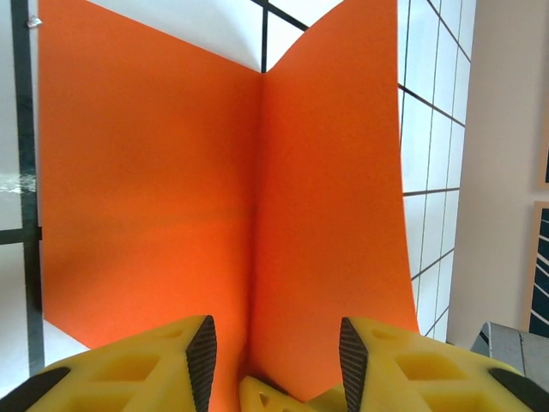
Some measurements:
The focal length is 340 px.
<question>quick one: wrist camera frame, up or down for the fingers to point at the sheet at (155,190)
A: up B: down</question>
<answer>A</answer>
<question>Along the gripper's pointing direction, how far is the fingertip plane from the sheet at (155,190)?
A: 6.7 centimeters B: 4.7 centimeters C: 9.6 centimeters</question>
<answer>B</answer>
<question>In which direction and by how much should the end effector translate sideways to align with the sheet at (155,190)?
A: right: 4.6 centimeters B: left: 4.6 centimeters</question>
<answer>B</answer>
